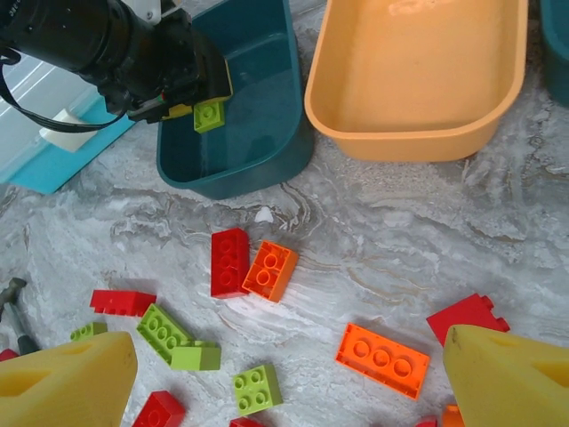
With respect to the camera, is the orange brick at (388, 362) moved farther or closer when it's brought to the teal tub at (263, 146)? Farther
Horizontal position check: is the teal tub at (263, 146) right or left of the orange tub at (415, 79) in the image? Left
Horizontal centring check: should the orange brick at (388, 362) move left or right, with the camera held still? Left
